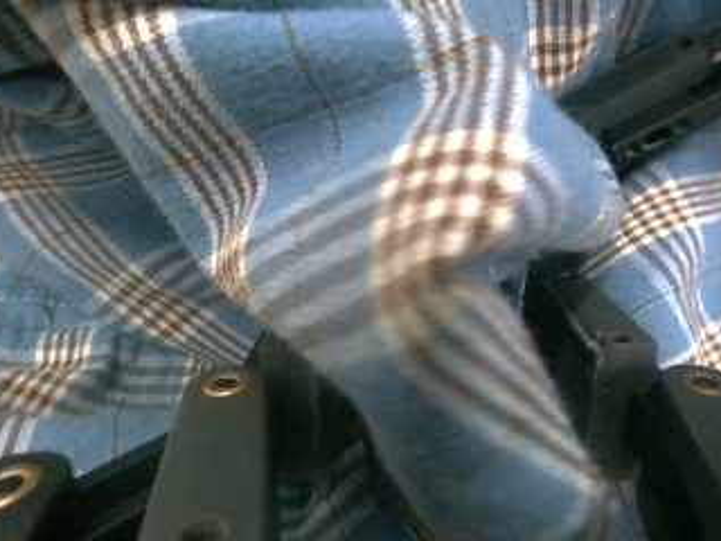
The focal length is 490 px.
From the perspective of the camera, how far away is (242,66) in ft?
0.207

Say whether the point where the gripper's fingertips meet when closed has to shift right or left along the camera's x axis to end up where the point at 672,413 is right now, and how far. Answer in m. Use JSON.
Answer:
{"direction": "right", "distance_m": 0.025}

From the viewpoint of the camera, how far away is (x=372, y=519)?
8.5 cm

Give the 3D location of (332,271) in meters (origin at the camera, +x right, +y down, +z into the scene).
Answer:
(-0.003, 0.000, 0.061)

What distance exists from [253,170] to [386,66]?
0.023 m

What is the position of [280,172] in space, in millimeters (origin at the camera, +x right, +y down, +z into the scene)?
(-11, -14, 68)

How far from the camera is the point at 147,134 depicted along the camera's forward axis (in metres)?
0.069

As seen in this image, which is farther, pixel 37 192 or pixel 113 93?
pixel 37 192

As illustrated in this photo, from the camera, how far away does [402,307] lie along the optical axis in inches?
2.37

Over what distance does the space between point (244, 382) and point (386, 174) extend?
3.7 cm

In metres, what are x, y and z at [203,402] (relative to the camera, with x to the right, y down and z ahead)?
(-0.022, 0.018, 0.070)

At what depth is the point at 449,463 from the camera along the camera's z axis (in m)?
0.066

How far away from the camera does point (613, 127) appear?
3.41 inches

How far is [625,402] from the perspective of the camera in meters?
0.073

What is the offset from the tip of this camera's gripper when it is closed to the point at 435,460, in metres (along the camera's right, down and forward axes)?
(-0.007, 0.020, -0.045)

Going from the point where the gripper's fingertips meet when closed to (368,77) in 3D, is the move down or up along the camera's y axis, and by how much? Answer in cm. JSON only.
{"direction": "up", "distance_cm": 3.2}

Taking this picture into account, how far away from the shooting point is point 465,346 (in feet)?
0.203

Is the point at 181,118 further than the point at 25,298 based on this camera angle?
No

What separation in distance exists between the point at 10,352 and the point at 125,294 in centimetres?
2.6

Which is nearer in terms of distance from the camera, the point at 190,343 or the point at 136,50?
the point at 136,50

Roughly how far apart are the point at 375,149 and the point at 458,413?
0.118 ft

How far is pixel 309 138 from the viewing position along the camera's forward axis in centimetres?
6.6

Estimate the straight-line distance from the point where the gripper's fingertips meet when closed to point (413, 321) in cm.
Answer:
5.2

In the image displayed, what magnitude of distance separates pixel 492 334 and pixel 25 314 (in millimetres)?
98
